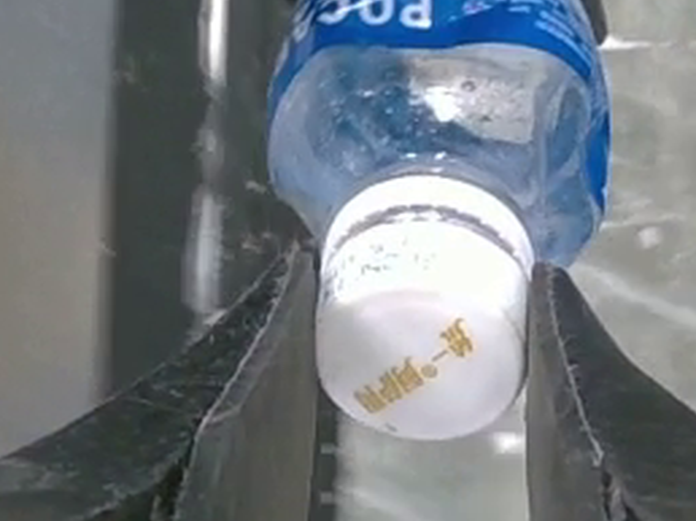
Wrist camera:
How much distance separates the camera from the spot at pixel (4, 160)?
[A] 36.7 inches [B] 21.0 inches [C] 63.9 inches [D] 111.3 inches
[B]
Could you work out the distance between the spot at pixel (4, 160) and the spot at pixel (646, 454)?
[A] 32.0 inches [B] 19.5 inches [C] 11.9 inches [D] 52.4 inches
[B]
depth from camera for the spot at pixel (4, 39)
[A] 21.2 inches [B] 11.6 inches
[A]
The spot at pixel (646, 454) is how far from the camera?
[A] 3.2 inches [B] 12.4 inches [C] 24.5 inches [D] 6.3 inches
[A]
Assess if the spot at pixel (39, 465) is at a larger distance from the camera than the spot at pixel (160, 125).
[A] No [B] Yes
[A]
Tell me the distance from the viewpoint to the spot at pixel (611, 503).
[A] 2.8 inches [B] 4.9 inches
[A]
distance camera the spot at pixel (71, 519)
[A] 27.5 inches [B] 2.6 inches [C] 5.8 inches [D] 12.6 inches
[B]
